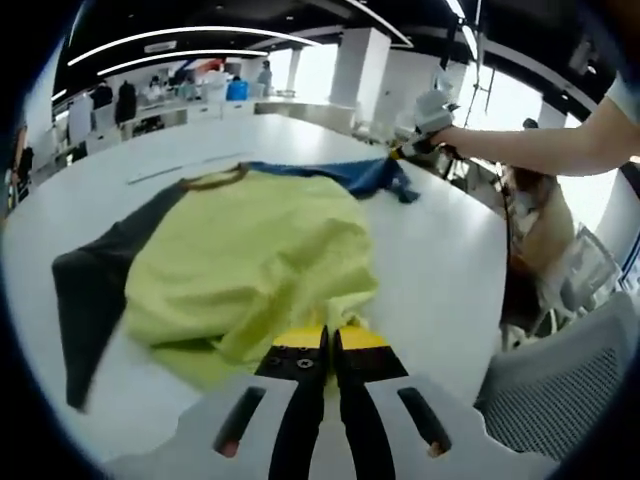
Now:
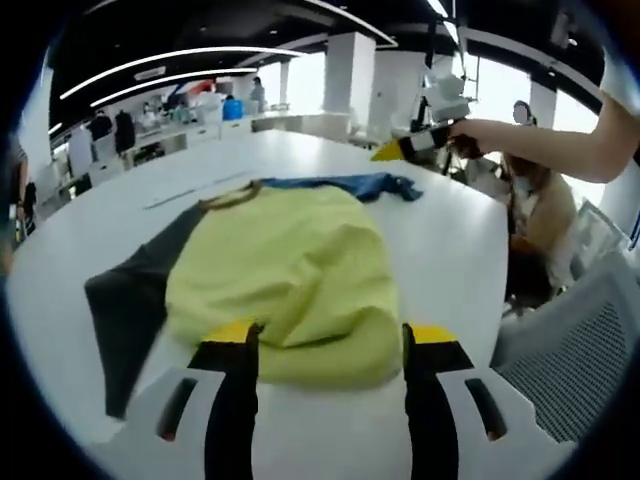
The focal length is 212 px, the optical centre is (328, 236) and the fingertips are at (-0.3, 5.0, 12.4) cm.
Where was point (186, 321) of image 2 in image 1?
[141, 317]
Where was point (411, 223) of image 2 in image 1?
[405, 226]
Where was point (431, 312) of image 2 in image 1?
[415, 326]
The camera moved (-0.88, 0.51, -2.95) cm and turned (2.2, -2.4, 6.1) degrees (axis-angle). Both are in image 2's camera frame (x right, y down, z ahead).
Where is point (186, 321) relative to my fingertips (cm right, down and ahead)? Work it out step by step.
Match in image 1: (141, 317)
Lens distortion: too large to triangulate
Estimated depth ≈ 15.7 cm
Right of the camera ≈ -13.5 cm
Down from the camera ≈ 8.1 cm
Offset = (right, down, depth) − fingertips = (-13.5, 8.1, 15.7) − (-0.3, 5.0, 12.4) = (-13.2, 3.1, 3.3) cm
Is that point where the fingertips would close? no
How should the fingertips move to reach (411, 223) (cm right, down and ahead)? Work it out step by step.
Match in image 1: (405, 226)
Lens distortion: small
Corrected for the turn = (405, 226) rotated by (-2.2, 2.4, -6.1) degrees = (414, 225)
Parallax in x = 414 − 411 = 3 px, too small to triangulate
Estimated depth ≈ 32.8 cm
Right of the camera ≈ 13.6 cm
Down from the camera ≈ -2.1 cm
Offset = (right, down, depth) − fingertips = (13.6, -2.1, 32.8) − (-0.3, 5.0, 12.4) = (13.9, -7.1, 20.4) cm
Is that point where the fingertips would close? no
